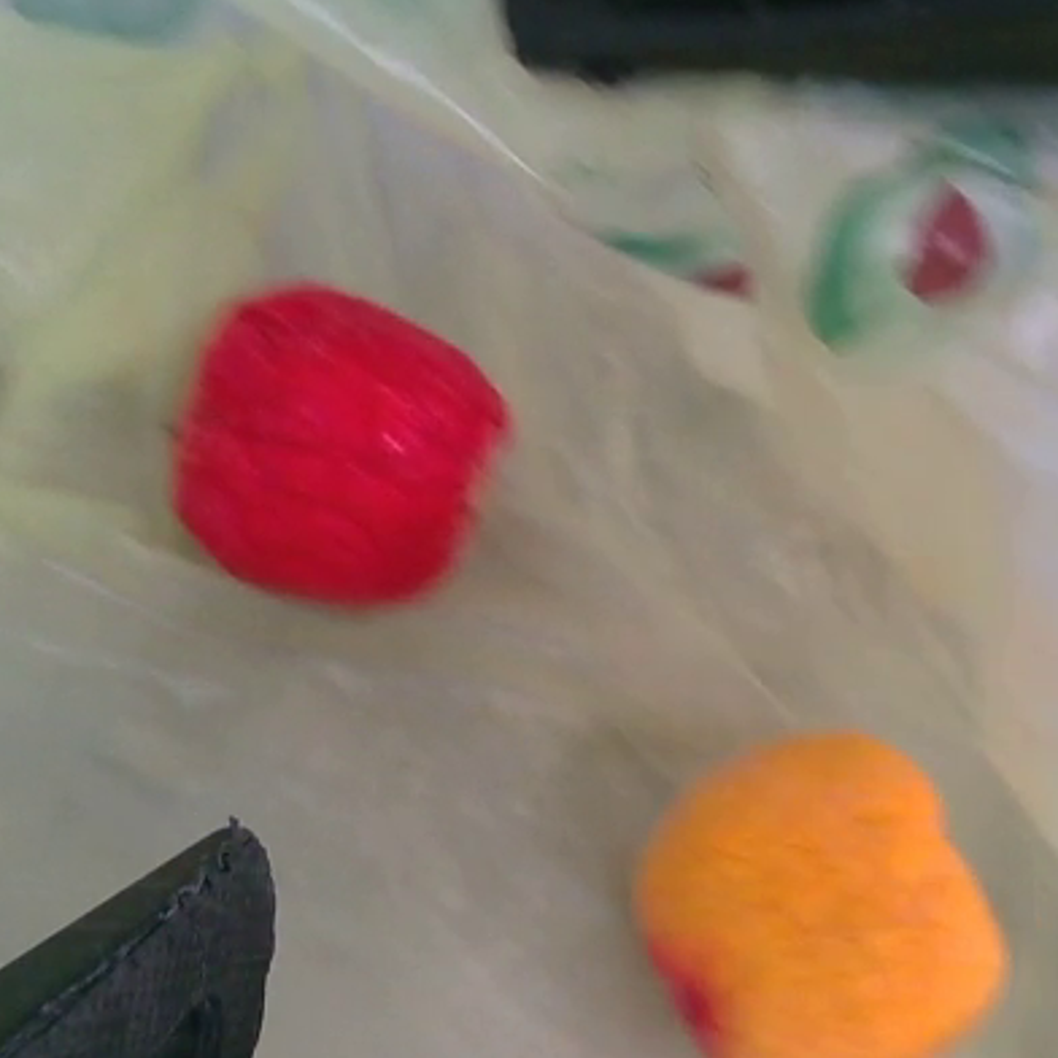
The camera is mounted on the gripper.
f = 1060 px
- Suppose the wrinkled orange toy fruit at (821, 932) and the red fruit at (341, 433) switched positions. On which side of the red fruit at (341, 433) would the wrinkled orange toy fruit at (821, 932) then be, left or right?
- left
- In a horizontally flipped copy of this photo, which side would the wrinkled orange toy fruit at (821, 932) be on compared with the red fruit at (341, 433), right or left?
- left
